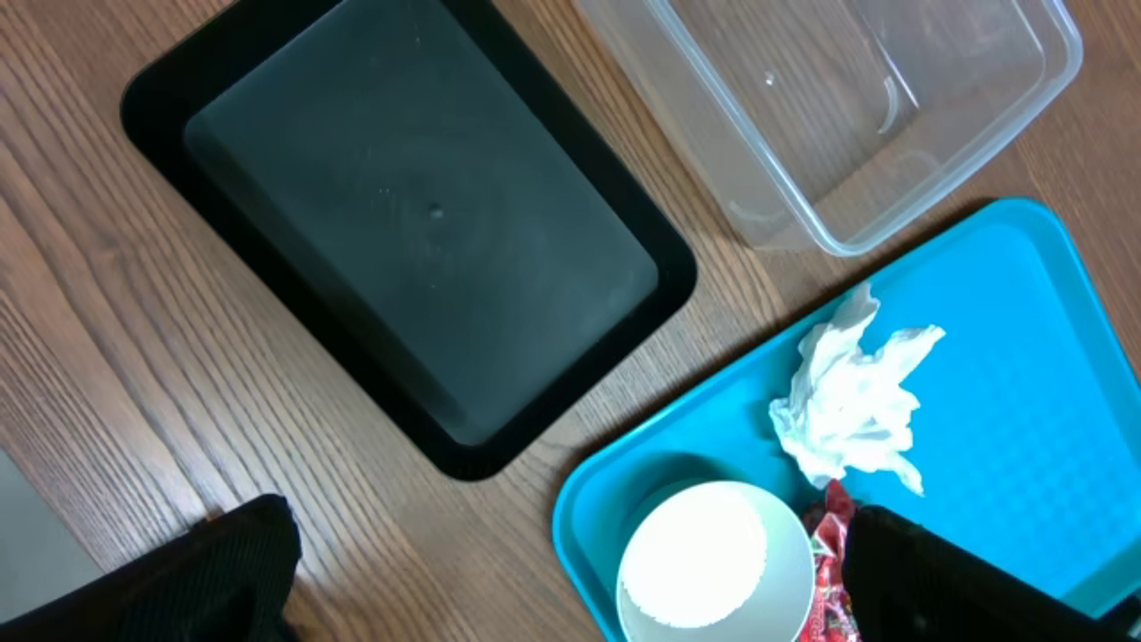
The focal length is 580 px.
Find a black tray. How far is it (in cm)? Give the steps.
Location: (389, 161)
Endpoints: (287, 303), (542, 68)
Size in the image = √((542 − 287)² + (303 − 68)²) = 347 px
Physical size ≈ 20.5 cm
Depth = focal length × physical size / size in the image = 580 × 20.5 / 347 = 34.3 cm
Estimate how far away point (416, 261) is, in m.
0.343
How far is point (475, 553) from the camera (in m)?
0.355
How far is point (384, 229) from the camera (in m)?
0.340
